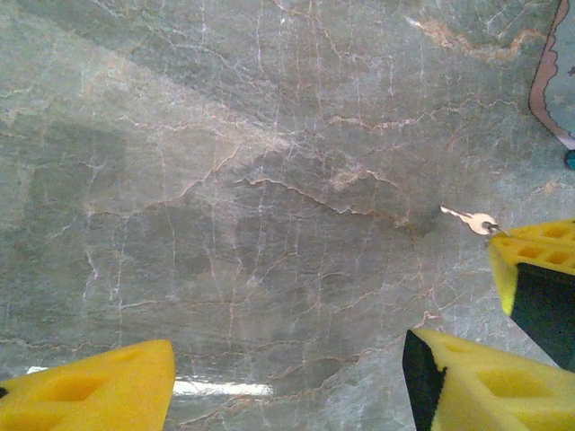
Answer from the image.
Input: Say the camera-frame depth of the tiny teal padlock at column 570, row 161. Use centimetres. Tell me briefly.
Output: The depth is 27.1 centimetres.
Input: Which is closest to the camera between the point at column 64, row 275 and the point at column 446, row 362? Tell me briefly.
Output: Should be the point at column 446, row 362.
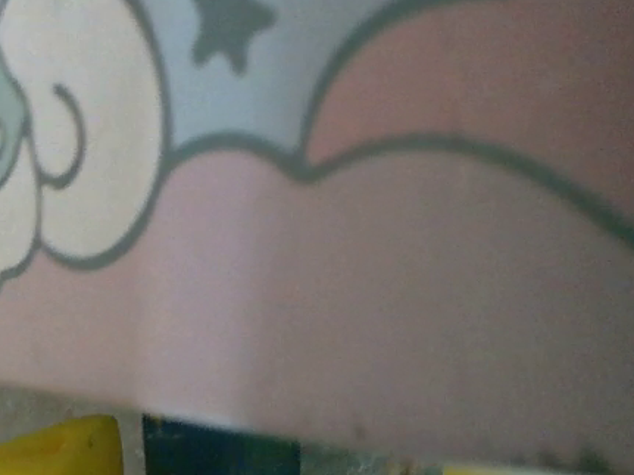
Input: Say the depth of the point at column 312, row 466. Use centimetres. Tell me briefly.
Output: The depth is 13.3 centimetres.
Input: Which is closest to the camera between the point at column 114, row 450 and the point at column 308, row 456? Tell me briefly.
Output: Should be the point at column 114, row 450.
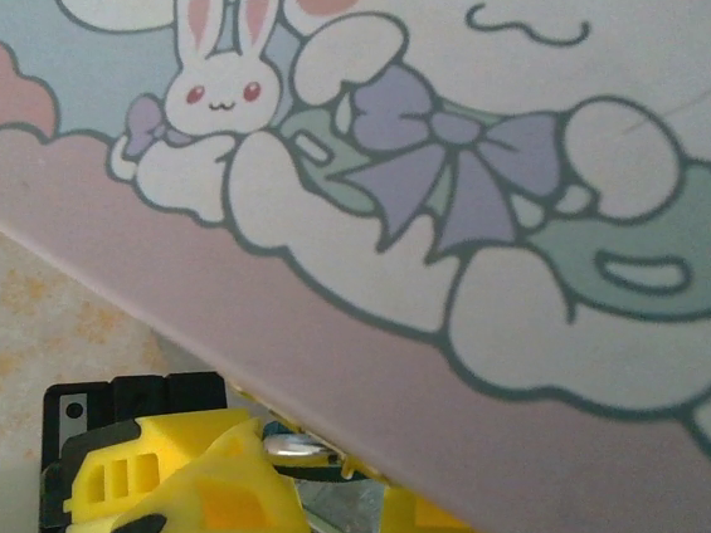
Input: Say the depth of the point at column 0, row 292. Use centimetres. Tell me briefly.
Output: The depth is 56.1 centimetres.
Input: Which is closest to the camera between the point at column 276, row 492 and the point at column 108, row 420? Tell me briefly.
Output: Should be the point at column 276, row 492.
